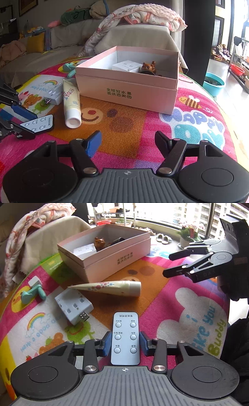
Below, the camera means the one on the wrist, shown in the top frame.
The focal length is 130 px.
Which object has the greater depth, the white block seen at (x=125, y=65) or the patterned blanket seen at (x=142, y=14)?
patterned blanket
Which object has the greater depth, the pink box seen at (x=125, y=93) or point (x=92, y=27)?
point (x=92, y=27)
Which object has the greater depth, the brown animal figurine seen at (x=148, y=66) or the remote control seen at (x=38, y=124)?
brown animal figurine
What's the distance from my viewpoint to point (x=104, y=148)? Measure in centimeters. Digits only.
16.5
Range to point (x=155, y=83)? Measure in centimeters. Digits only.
19.1
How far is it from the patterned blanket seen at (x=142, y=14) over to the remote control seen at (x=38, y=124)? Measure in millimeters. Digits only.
530
